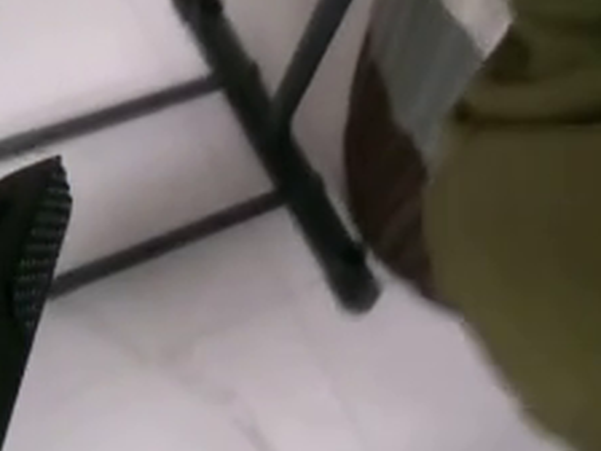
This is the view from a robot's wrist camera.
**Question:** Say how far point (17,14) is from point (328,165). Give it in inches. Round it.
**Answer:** Approx. 14 inches

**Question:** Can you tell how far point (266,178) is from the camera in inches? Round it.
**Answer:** Approx. 36 inches

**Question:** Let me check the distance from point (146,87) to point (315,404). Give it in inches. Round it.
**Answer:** Approx. 14 inches

